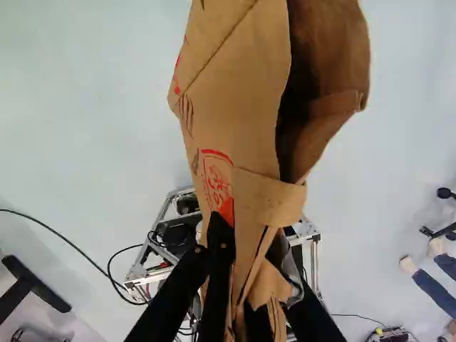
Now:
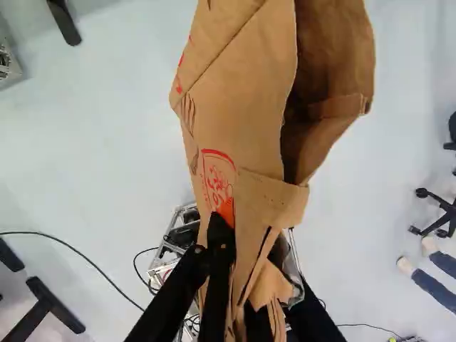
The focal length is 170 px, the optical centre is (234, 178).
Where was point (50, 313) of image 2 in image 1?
[31, 292]
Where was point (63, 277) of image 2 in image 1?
[43, 258]
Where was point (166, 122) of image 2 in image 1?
[158, 84]
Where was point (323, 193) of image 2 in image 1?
[339, 186]
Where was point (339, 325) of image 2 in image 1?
[330, 315]
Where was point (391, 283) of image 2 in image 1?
[389, 280]
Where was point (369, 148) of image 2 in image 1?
[401, 138]
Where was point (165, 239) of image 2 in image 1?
[151, 237]
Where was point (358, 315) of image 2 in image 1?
[350, 307]
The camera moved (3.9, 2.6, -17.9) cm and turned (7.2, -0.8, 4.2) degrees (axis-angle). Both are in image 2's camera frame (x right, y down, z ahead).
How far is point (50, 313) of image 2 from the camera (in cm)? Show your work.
In image 1: (31, 292)
Lens distortion: too large to triangulate
Depth by eye ≈ 118.9 cm
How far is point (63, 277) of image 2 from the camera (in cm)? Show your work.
In image 1: (43, 258)
Lens distortion: too large to triangulate
Depth by eye ≈ 116.3 cm
